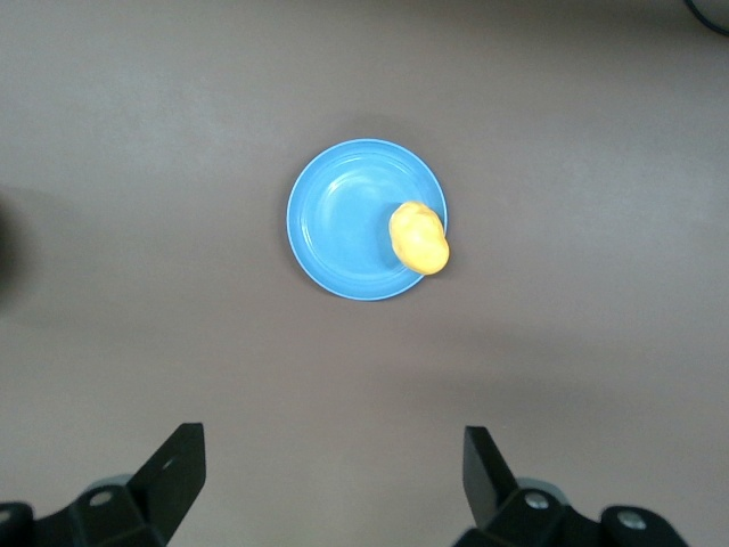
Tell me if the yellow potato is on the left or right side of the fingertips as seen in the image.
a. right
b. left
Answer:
a. right
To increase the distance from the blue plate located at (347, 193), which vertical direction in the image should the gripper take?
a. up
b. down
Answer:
b. down
